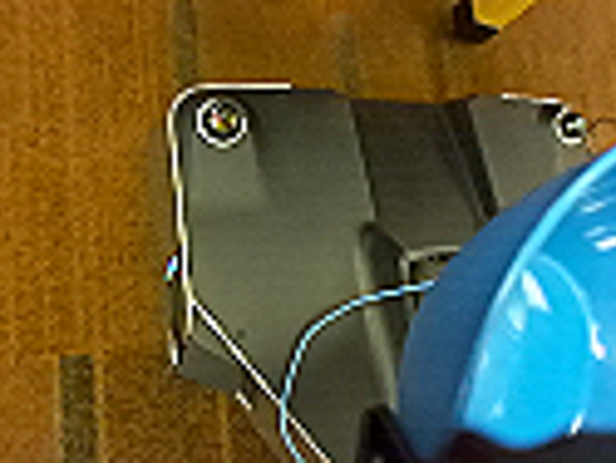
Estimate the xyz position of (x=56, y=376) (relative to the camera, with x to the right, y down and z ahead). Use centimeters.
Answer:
(-37.0, 21.5, 66.9)

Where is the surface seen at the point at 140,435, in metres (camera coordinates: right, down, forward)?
(-0.267, 0.327, 0.720)

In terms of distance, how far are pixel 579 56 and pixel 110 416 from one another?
1.257m

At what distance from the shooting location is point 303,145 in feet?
1.709

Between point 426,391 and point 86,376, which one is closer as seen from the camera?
point 426,391

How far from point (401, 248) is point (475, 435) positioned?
36.0cm

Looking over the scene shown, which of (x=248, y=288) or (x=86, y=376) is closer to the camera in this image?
(x=248, y=288)

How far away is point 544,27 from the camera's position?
1.043 m

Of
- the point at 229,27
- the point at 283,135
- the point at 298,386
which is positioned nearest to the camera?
the point at 298,386

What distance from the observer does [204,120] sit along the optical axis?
1.588ft

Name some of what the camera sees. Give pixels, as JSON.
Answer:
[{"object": "glossy deep blue bowl", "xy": [598, 297]}]

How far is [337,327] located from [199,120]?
0.865 ft

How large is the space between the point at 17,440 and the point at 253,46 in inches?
29.35

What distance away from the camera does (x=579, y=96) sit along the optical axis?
1061 mm

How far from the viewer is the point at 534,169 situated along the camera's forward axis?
0.654 meters

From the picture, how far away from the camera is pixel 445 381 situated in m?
0.178

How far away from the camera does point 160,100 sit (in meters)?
0.781

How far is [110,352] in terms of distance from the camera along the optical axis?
69.4 cm
